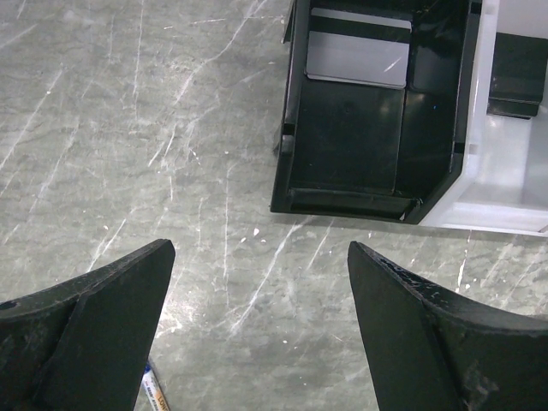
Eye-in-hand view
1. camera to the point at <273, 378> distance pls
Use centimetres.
30.0 cm
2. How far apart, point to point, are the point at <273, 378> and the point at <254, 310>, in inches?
2.6 in
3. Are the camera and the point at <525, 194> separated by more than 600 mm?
No
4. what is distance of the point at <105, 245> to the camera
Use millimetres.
282 mm
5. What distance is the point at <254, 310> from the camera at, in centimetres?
29.4 cm
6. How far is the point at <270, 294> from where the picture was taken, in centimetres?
29.4 cm
